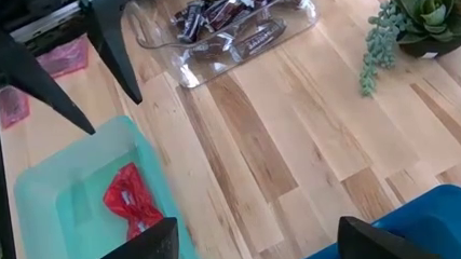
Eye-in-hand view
### What's the sideways correction so the jaws line up with the red packet seen at x=129, y=202?
Options: 0.148 m right | 0.148 m left
0.148 m left

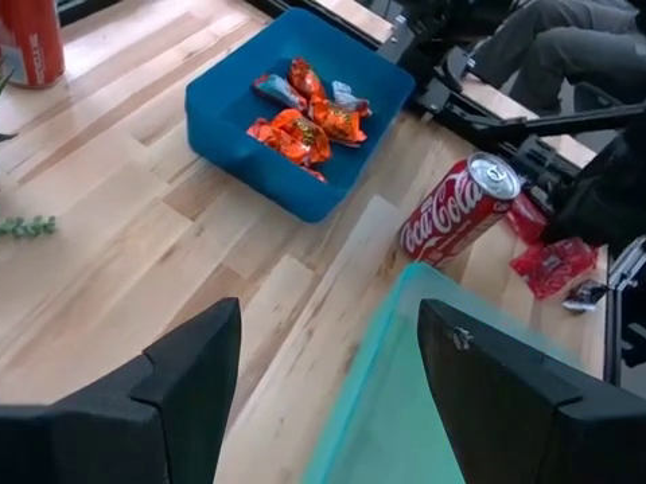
### What's the sideways correction so the jaws line up with the blue tray seen at x=213, y=98?
Options: 0.101 m right | 0.101 m left
0.101 m left

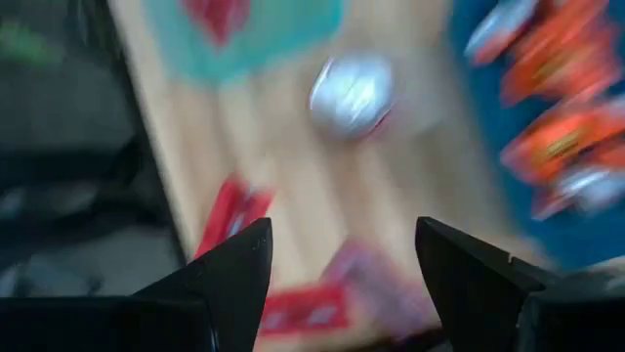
### What's the sideways correction so the jaws line up with the red packet seen at x=305, y=311?
Options: 0.027 m left | 0.027 m right
0.027 m left

